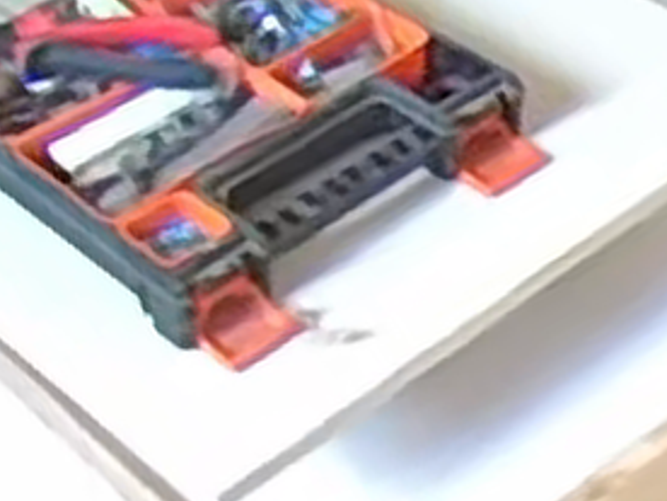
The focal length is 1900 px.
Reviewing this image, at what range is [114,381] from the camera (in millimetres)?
1090

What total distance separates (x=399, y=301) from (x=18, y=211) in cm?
23.9

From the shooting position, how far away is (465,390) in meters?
1.137

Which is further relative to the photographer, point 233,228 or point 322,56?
point 322,56

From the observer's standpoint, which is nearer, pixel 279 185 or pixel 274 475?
pixel 274 475

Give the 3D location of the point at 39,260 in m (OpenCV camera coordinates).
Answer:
(-0.176, 0.006, 1.141)

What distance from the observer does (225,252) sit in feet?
3.670

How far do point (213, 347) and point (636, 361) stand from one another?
0.890ft

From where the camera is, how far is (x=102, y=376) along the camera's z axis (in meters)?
1.095

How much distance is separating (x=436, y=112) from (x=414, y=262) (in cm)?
10.3

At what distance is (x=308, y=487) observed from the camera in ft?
3.515

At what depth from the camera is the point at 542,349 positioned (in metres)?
1.172

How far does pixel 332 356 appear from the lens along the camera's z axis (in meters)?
1.112

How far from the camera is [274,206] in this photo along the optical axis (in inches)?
45.50

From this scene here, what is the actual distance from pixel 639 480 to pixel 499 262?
15.5cm

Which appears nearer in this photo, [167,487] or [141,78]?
[167,487]

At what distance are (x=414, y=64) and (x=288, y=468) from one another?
0.299m

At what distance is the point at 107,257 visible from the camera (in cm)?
112.5

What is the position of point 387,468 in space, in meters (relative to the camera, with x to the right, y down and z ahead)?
(0.031, 0.125, 1.101)

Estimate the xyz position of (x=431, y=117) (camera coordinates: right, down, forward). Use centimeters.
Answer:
(6.2, -8.4, 119.7)

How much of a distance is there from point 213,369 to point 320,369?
0.203 feet
